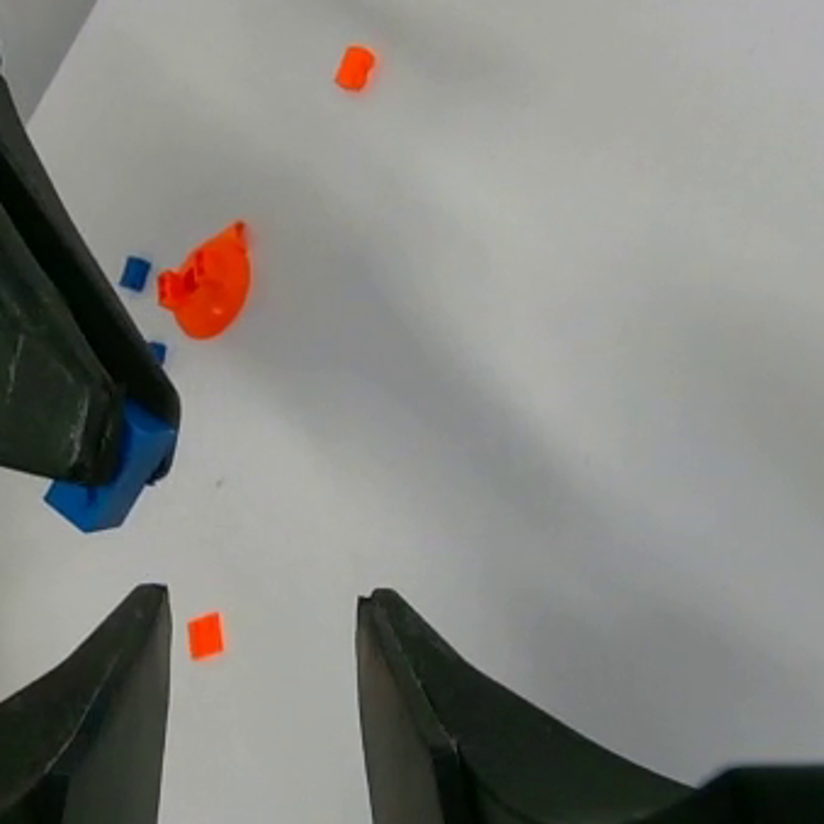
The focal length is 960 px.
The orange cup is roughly 0.04 meters across.
